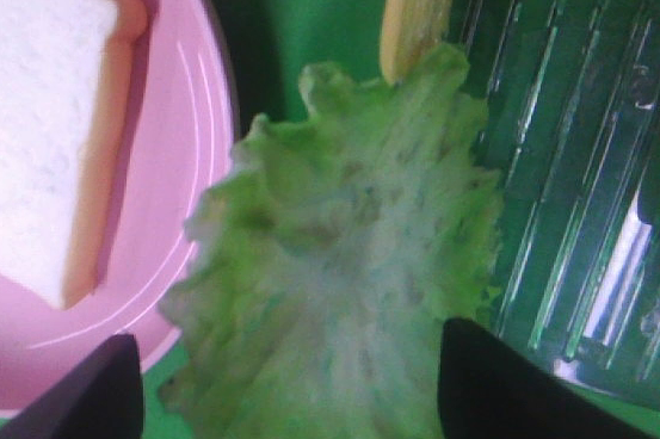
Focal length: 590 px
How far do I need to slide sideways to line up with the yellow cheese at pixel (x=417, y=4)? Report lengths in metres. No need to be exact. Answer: Roughly 0.03m right for the yellow cheese at pixel (x=417, y=4).
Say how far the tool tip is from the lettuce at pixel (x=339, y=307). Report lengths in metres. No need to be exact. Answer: Around 0.03m to the lettuce at pixel (x=339, y=307).
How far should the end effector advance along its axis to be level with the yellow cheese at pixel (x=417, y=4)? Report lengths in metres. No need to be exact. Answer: Still 0.03m.
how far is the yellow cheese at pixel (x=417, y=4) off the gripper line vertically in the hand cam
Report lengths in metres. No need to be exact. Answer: Moving 0.07m up aligns it.
